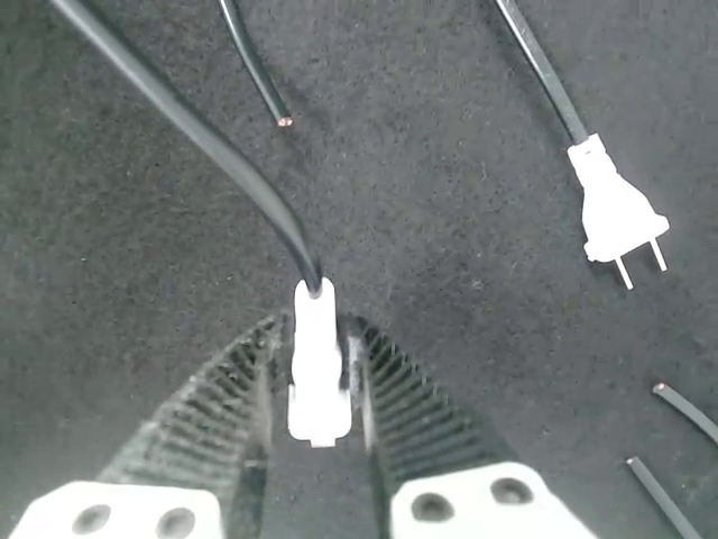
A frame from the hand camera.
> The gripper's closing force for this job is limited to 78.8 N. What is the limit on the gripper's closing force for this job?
The closing force is limited to 78.8 N.
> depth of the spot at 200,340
about 6.9 in
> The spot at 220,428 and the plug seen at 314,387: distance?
about 1.2 in
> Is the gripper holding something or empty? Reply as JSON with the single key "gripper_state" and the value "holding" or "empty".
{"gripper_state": "holding"}
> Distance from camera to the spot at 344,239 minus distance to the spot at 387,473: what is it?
about 3.5 in
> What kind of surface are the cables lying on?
They are lying on a dark, slightly speckled flat surface.
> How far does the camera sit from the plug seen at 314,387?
about 4.7 in
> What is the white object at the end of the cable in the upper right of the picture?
It is a white two-pin electrical plug.
